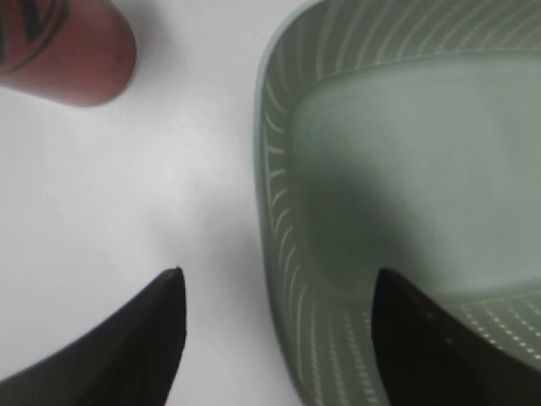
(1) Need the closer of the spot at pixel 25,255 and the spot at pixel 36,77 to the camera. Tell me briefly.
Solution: That's the spot at pixel 36,77.
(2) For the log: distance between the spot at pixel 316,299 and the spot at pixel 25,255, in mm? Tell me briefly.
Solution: Roughly 161 millimeters.
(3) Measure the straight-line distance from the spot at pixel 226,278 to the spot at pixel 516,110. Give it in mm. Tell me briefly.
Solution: It's about 183 millimeters.
